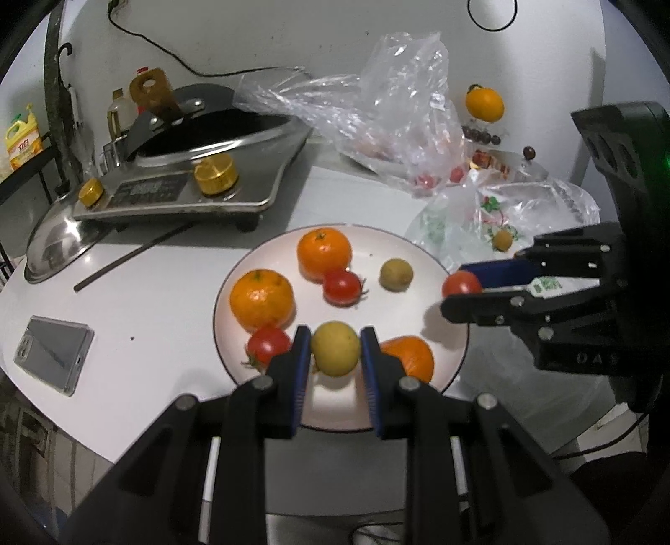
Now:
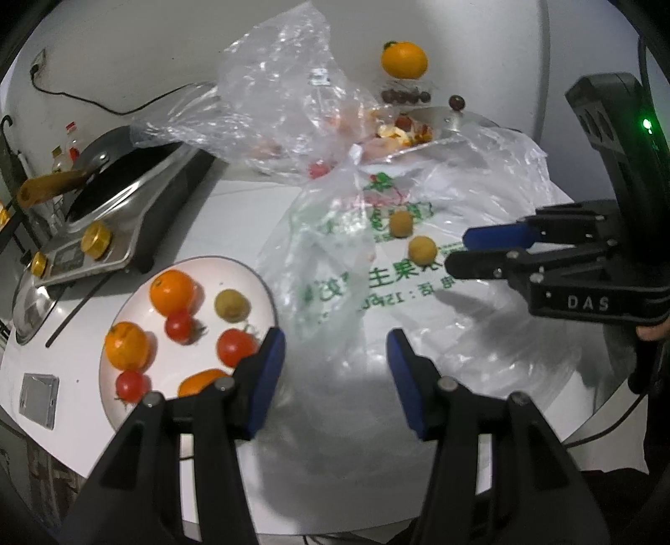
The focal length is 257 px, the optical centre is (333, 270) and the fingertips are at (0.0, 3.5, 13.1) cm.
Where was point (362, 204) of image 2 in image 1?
[479, 218]
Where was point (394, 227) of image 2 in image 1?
[497, 242]
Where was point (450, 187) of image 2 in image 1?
[533, 220]
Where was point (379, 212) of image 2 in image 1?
[491, 228]
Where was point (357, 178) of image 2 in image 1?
[477, 196]
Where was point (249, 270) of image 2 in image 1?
[416, 246]
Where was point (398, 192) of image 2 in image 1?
[501, 215]
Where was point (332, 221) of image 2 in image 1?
[458, 227]
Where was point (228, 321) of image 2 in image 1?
[389, 290]
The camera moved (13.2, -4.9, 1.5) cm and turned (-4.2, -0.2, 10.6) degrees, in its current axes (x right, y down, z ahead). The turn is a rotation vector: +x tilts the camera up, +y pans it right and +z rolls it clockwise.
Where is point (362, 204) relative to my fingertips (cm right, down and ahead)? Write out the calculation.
Same point in image 1: (479, 218)
Lens distortion: too large to triangulate
Depth by eye: about 25.4 cm
Right of the camera: about 2.9 cm
Down from the camera: about -6.7 cm
From the fingertips = (right, down, depth) - fingertips = (2.9, -6.7, 25.4) - (0.0, 3.5, 13.1) = (2.9, -10.2, 12.3) cm
Would closing now pinch that exact spot? no
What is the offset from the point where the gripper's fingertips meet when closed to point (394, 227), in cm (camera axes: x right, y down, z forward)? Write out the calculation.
Same point in image 1: (497, 242)
Lens distortion: too large to triangulate
Depth by eye: about 24.3 cm
Right of the camera: about 5.9 cm
Down from the camera: about -4.2 cm
From the fingertips = (right, down, depth) - fingertips = (5.9, -4.2, 24.3) - (0.0, 3.5, 13.1) = (5.9, -7.7, 11.2) cm
Would closing now pinch that exact spot? no
